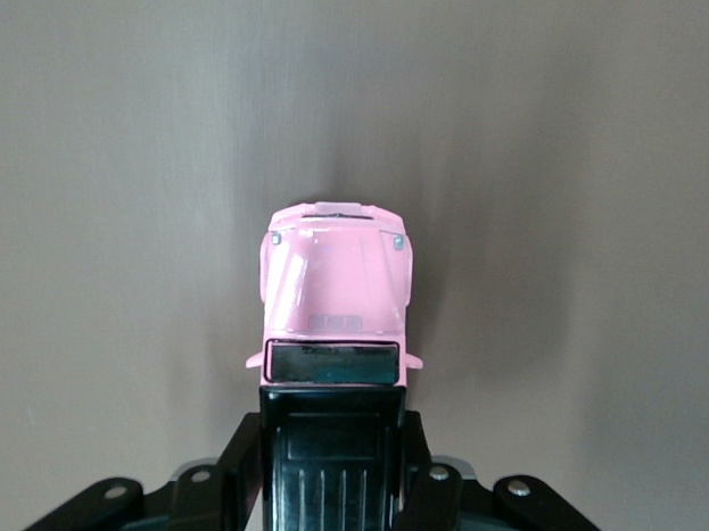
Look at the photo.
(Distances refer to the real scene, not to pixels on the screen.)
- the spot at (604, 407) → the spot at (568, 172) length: 4.0 in
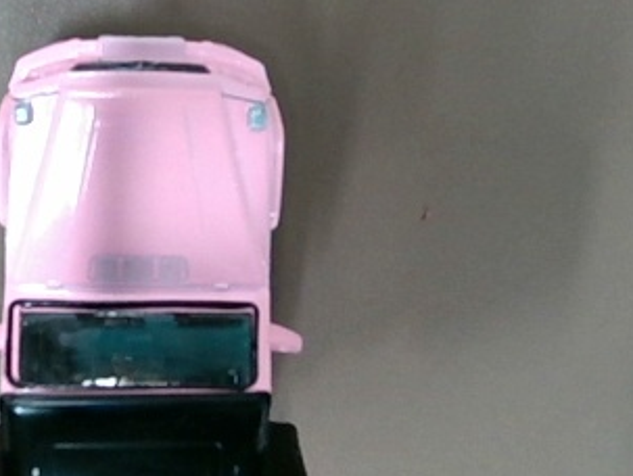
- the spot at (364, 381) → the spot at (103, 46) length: 4.2 in
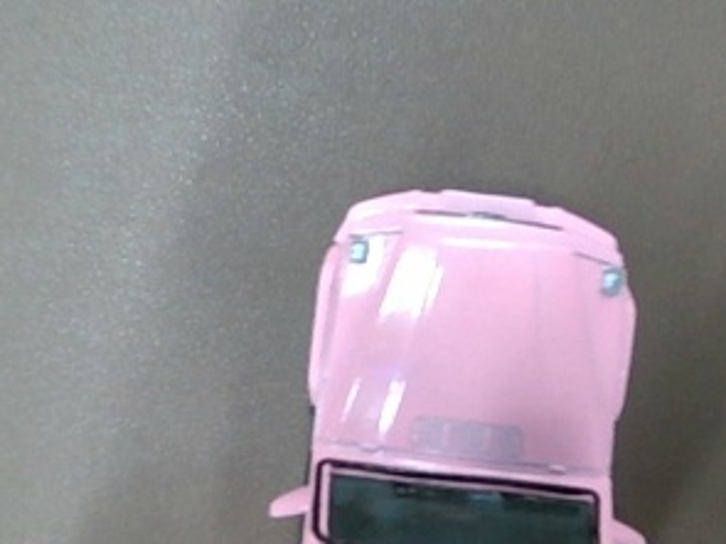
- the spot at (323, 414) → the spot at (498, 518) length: 1.1 in
